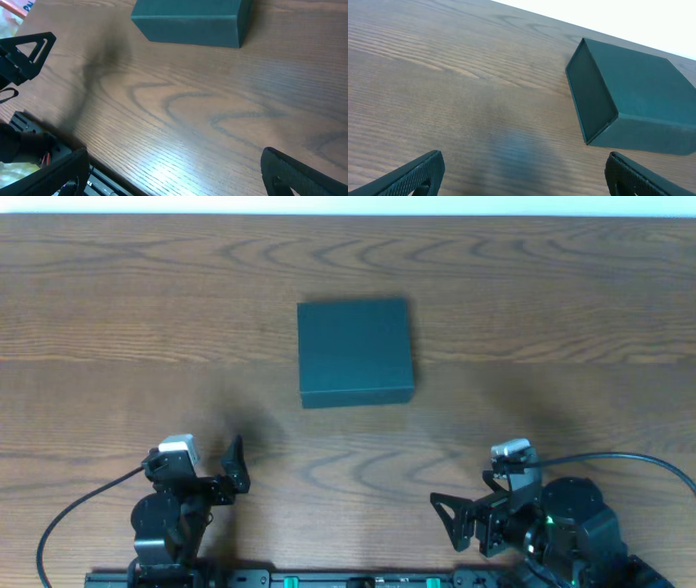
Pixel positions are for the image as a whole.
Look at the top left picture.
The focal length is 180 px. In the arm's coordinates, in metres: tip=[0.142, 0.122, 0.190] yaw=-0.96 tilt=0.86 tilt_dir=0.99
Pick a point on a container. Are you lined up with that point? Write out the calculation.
Container: at (190, 19)
Spot straight below the gripper: (225, 163)
Offset right in the image ≈ -0.024 m
Offset up in the image ≈ 0.216 m
Image right, in the arm's axes = (cos(yaw), sin(yaw)) = (cos(-0.96), sin(-0.96)) = (0.574, -0.819)
Image up, in the arm's axes = (-sin(yaw), cos(yaw)) = (0.819, 0.574)
Move = offset right × image right + offset up × image up = -0.024 × (0.574, -0.819) + 0.216 × (0.819, 0.574) = (0.163, 0.144) m
Goal = tip + move = (0.142, 0.122) + (0.163, 0.144) = (0.305, 0.266) m
Length of the move = √(0.163² + 0.144²) = 0.217 m
Lined up (within 0.02 m)? 0.217 ≥ 0.02, so no
